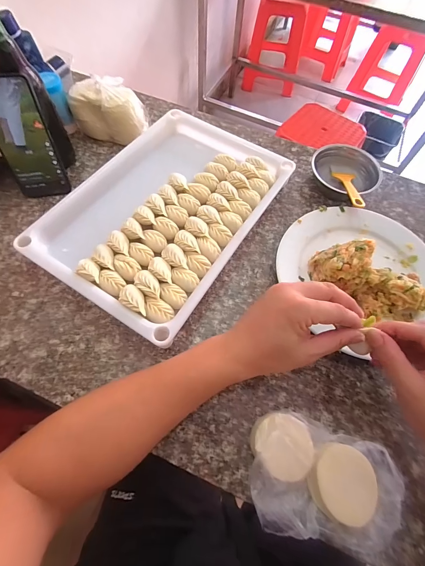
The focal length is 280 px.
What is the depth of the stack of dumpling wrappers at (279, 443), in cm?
31.2
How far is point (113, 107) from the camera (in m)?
0.48
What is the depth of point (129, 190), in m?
0.41
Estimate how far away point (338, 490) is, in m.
0.29
